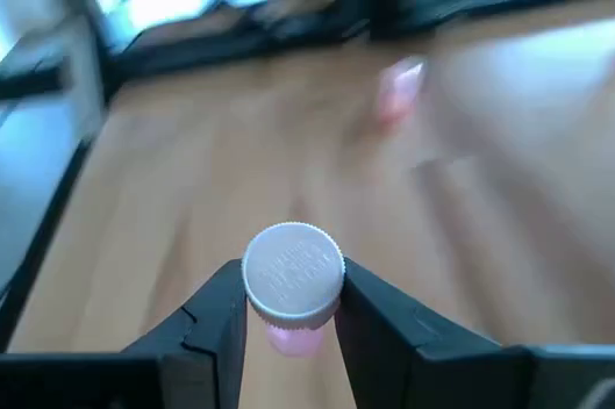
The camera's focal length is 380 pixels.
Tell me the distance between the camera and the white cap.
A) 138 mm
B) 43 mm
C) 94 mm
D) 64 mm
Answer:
C
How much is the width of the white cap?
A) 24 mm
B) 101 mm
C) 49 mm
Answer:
A
